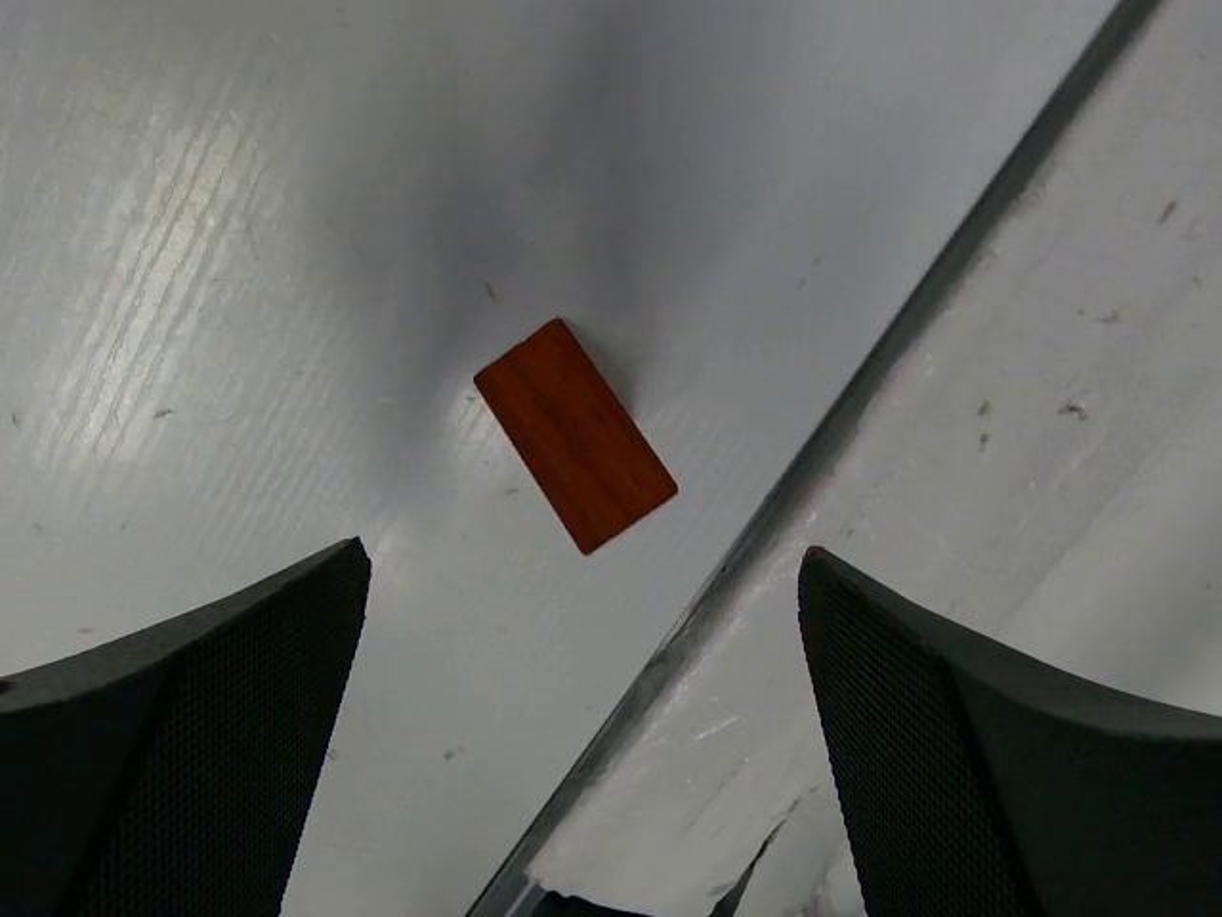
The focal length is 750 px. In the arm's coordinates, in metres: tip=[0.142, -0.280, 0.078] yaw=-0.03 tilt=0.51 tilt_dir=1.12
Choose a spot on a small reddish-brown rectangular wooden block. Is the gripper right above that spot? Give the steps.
Small reddish-brown rectangular wooden block: at (575, 434)
Spot straight below the gripper: (546, 461)
Gap right in the picture ≈ 0.009 m
Gap up in the picture ≈ 0.006 m
Picture right, in the arm's axes = (cos(yaw), sin(yaw)) = (cos(-0.03), sin(-0.03)) = (1.000, -0.030)
Picture up, in the arm's axes = (-sin(yaw), cos(yaw)) = (0.030, 1.000)
Move = gap right * picture right + gap up * picture up = 0.009 * (1.000, -0.030) + 0.006 * (0.030, 1.000) = (0.009, 0.006) m
New position = tip + move = (0.142, -0.280) + (0.009, 0.006) = (0.151, -0.274) m
Length of the move = sqrt(0.009^2 + 0.006^2) = 0.011 m
Lined up (within 0.02 m)? 0.011 < 0.02, so yes
